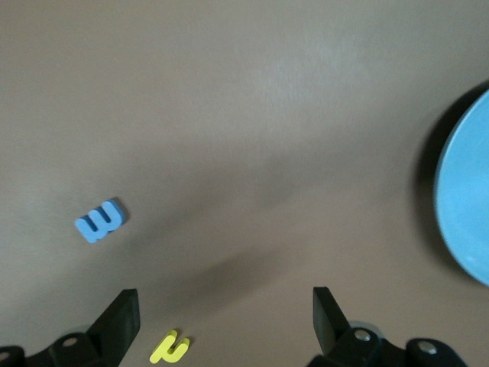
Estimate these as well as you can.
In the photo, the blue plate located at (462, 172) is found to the right of the gripper.
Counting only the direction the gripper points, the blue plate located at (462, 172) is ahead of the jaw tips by 0.095 m.
